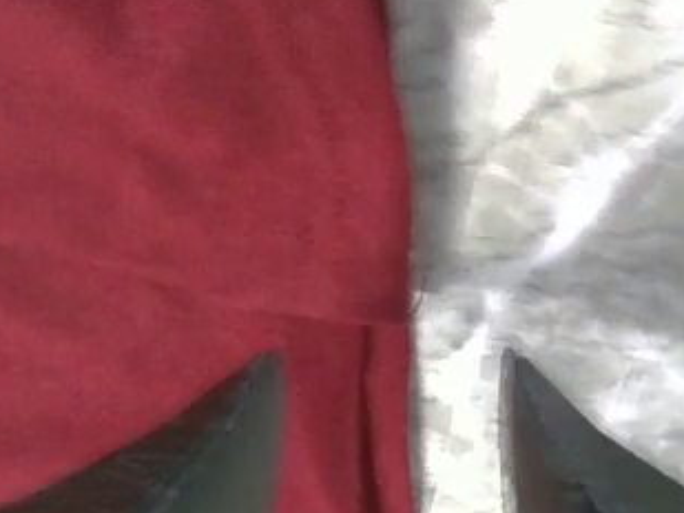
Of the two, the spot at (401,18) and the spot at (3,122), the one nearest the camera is the spot at (401,18).
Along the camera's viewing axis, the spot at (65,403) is 21.7 cm out.
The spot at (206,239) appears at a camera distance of 17.2 cm.
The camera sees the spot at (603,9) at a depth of 13.5 cm.
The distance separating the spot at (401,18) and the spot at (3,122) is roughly 8.2 cm.
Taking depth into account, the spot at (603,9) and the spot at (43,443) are 17.2 cm apart.
